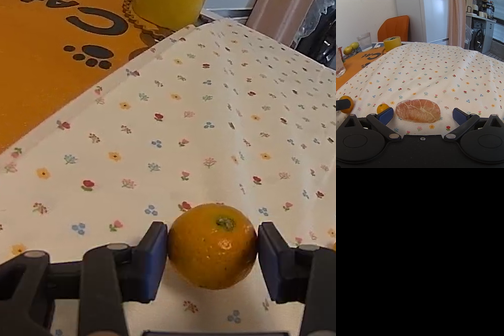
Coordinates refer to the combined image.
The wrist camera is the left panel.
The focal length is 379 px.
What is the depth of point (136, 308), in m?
0.156
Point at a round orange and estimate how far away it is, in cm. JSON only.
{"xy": [212, 247], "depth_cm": 13.5}
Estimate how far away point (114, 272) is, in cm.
8.7
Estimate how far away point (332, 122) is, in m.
0.381
